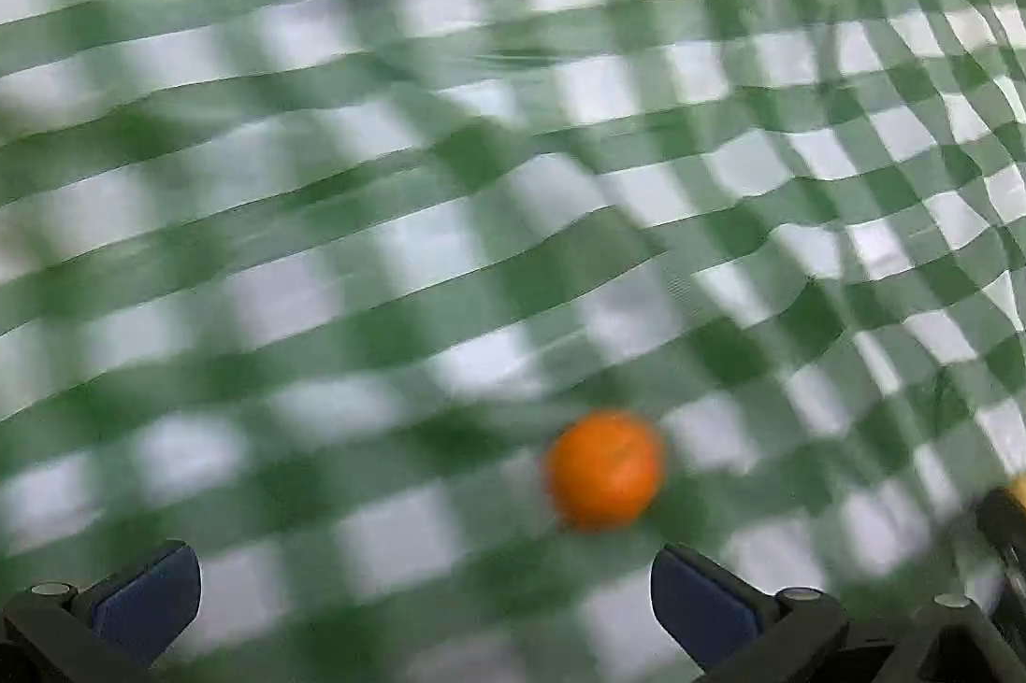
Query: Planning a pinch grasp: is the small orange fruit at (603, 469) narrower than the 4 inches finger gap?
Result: yes
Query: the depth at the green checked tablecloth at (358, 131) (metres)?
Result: 0.269 metres, roughly.
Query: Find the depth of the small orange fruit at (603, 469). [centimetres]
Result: Close to 21.3 centimetres.
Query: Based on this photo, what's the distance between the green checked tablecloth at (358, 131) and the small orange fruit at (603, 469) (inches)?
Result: roughly 6.4 inches
